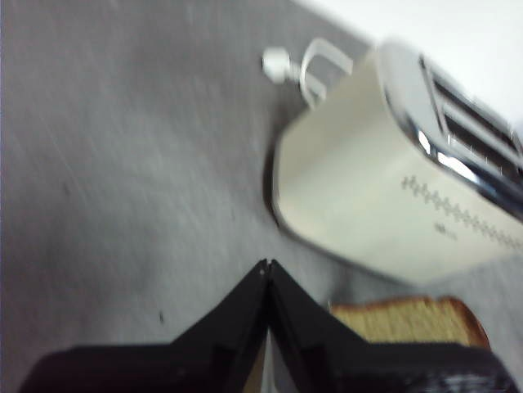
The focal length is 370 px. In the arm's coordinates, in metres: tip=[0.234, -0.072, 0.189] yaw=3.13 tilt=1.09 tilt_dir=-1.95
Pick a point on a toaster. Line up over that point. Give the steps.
Toaster: at (398, 176)
Going straight down, the gripper lands at: (115, 373)
Gap right in the picture ≈ 0.142 m
Gap up in the picture ≈ 0.131 m
Picture right, in the arm's axes = (cos(yaw), sin(yaw)) = (cos(3.13), sin(3.13)) = (-1.000, 0.012)
Picture up, in the arm's axes = (-sin(yaw), cos(yaw)) = (-0.012, -1.000)
Move = gap right * picture right + gap up * picture up = 0.142 * (-1.000, 0.012) + 0.131 * (-0.012, -1.000) = (-0.144, -0.129) m
Goal = tip + move = (0.234, -0.072) + (-0.144, -0.129) = (0.090, -0.201) m
Length of the move = sqrt((-0.144)^2 + (-0.129)^2) = 0.193 m
Lined up before the move (within 0.02 m)? 0.193 >= 0.02, so no
